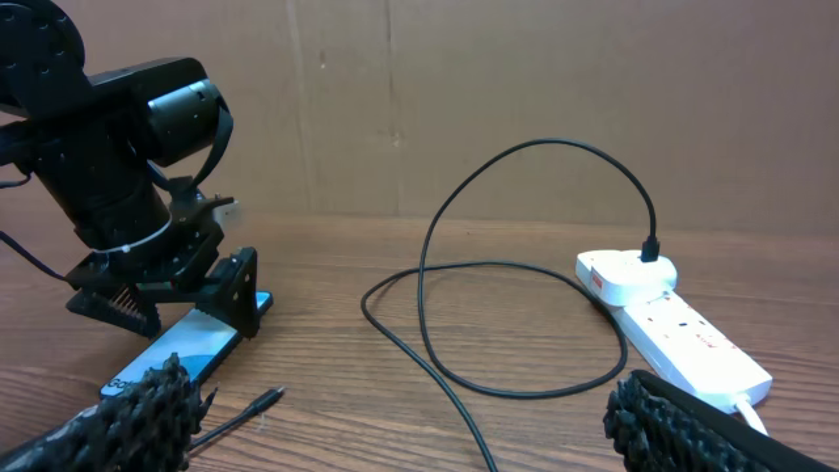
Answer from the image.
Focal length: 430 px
What's the left-right separation from the fingertips to the phone seen at column 199, row 338 in cm?
20.2 centimetres left
What distance separates the phone seen at column 199, row 338 from the camera in cm?
39.2 centimetres
